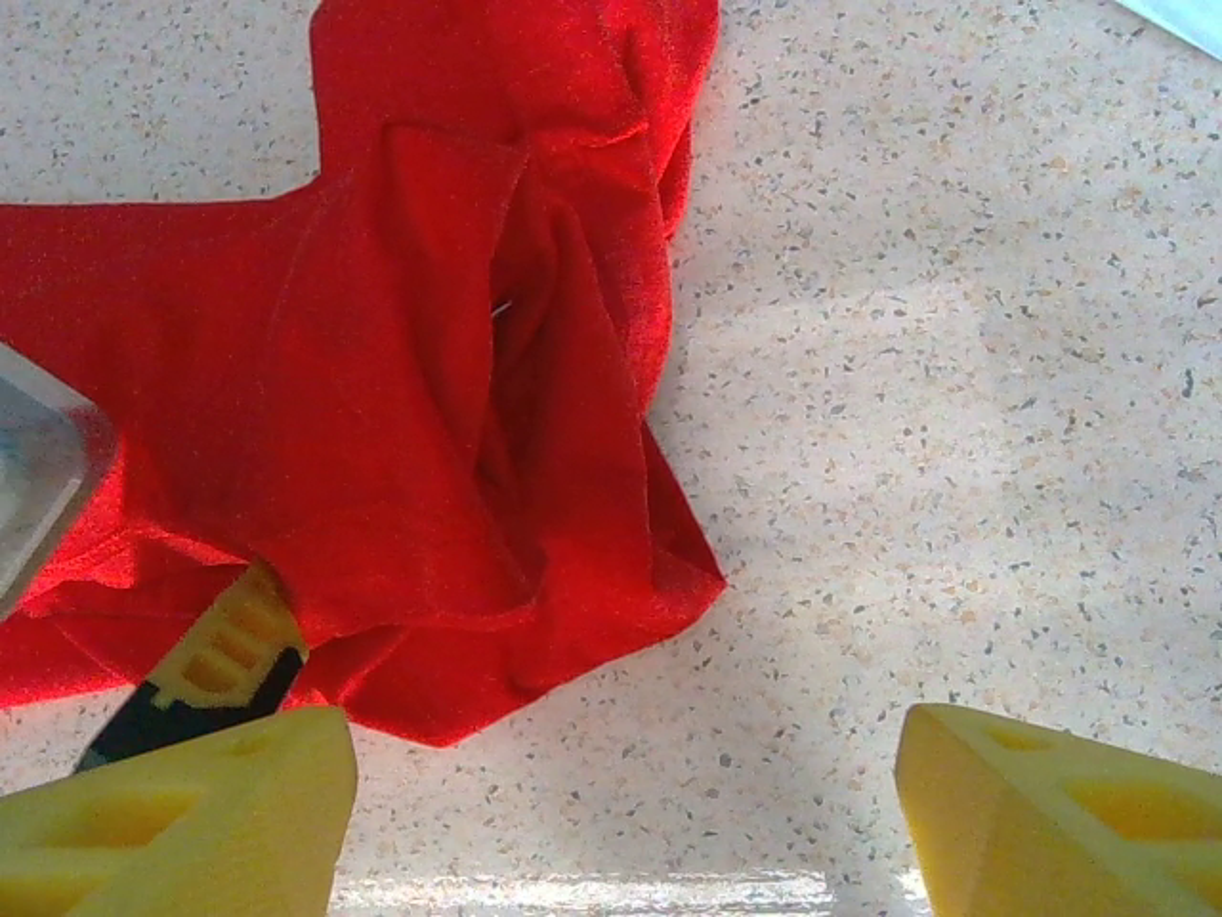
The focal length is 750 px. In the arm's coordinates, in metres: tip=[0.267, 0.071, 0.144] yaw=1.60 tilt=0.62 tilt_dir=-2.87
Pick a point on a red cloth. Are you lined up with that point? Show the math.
Red cloth: at (472, 142)
Going straight down, the gripper lands at: (697, 641)
Offset right in the picture ≈ -0.036 m
Offset up in the picture ≈ 0.106 m
Picture right, in the arm's axes = (cos(yaw), sin(yaw)) = (cos(1.60), sin(1.60)) = (-0.029, 1.000)
Picture up, in the arm's axes = (-sin(yaw), cos(yaw)) = (-1.000, -0.029)
Move = offset right · picture right + offset up · picture up = -0.036 · (-0.029, 1.000) + 0.106 · (-1.000, -0.029) = (-0.105, -0.039) m
New position = tip + move = (0.267, 0.071) + (-0.105, -0.039) = (0.162, 0.032) m
Length of the move = √((-0.105)² + (-0.039)²) = 0.112 m
Lined up (within 0.02 m)? 0.112 ≥ 0.02, so no
